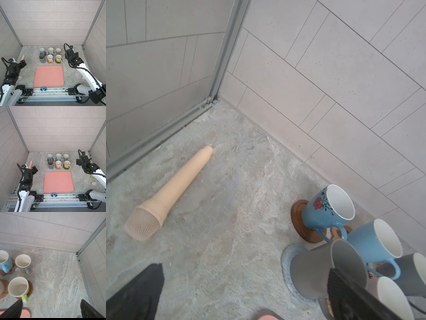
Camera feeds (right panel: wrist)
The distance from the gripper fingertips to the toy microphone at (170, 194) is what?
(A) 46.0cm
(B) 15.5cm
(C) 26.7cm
(C)
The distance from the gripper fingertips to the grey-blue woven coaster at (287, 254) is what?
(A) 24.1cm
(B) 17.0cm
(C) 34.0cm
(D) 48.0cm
(C)
